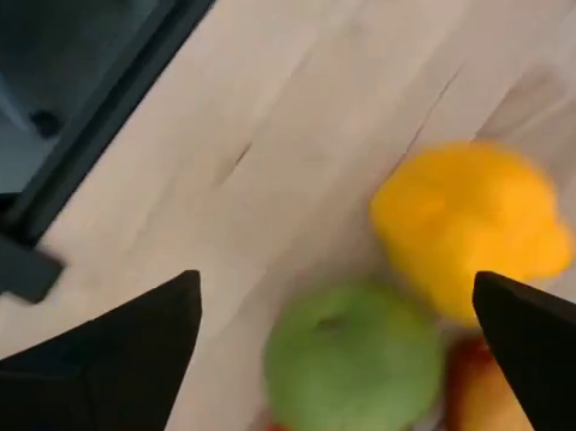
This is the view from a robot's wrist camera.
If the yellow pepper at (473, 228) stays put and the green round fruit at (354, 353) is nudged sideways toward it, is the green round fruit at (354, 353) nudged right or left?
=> Right
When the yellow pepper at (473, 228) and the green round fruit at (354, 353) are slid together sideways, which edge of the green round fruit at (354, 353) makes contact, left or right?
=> Right
